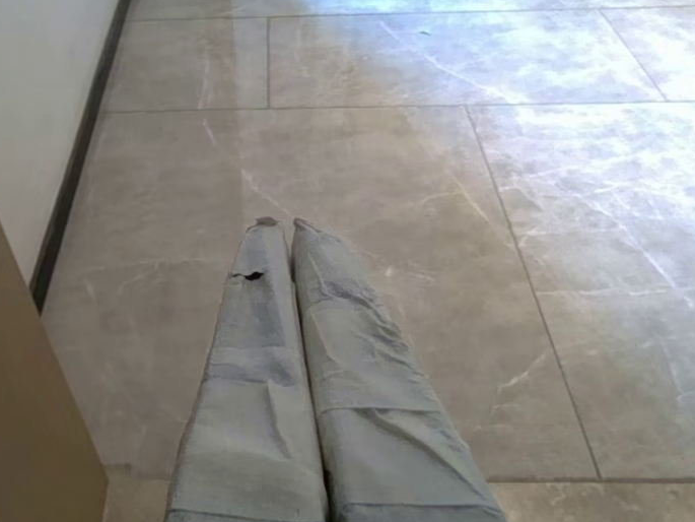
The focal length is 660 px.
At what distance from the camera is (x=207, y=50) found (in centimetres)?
152.9

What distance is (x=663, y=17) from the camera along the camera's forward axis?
1.74m

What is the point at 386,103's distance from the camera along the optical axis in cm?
141.2

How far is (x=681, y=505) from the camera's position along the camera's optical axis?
853 mm

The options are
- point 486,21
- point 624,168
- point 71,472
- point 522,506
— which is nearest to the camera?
point 71,472

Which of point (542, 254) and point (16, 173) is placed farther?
point (542, 254)

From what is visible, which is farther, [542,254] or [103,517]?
[542,254]

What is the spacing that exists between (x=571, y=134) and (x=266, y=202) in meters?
0.62

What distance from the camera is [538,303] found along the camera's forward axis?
1.06 meters

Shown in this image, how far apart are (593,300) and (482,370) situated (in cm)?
23.1

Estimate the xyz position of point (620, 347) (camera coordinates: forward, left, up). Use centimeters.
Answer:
(101.3, -37.8, -12.4)

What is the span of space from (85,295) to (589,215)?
0.85 m

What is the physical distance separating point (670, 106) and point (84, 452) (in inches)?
51.85

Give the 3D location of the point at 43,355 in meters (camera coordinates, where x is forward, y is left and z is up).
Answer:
(0.554, 0.273, -0.085)

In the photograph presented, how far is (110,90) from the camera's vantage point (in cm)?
138.4

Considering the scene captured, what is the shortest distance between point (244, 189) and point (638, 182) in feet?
2.31

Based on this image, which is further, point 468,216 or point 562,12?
point 562,12

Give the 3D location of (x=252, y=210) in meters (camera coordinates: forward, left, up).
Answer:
(1.156, 0.172, 0.089)

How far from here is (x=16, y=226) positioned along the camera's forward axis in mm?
890

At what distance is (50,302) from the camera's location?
3.181 feet

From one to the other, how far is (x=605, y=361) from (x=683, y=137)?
612 mm

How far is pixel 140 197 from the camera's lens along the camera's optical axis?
1154 mm

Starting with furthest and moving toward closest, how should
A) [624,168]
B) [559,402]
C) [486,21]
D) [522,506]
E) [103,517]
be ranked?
[486,21] → [624,168] → [559,402] → [522,506] → [103,517]
